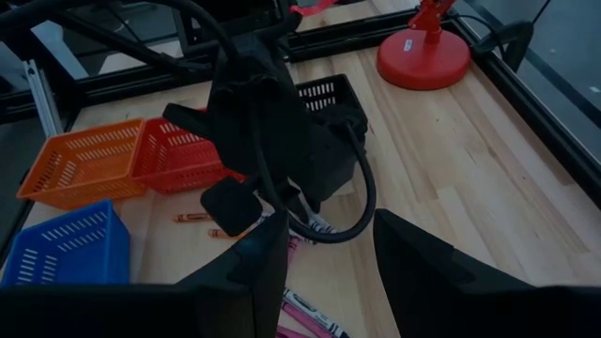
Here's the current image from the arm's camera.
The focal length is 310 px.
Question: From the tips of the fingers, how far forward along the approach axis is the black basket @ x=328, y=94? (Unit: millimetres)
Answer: 390

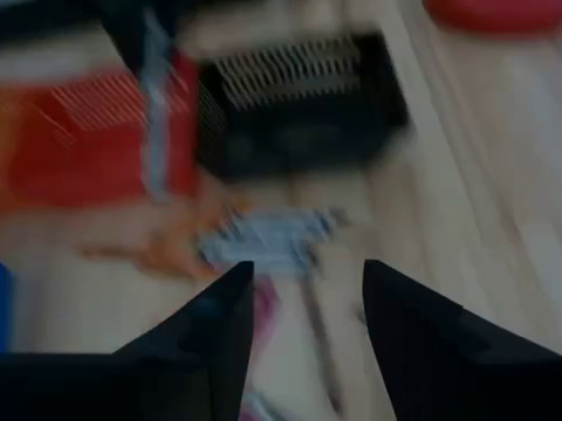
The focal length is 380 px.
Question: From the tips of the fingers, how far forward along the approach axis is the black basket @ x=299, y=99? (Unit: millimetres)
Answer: 261

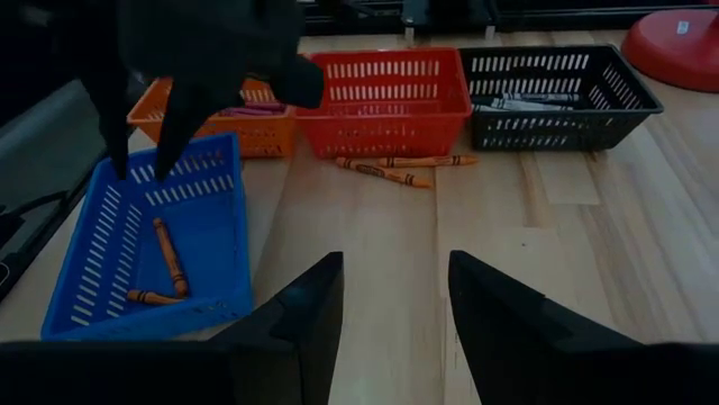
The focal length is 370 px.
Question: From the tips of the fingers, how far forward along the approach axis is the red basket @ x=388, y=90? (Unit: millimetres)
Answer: 318

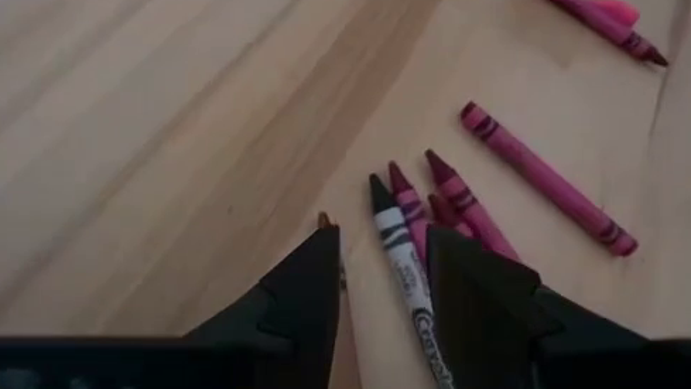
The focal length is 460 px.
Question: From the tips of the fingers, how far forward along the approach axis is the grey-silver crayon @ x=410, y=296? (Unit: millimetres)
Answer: 24

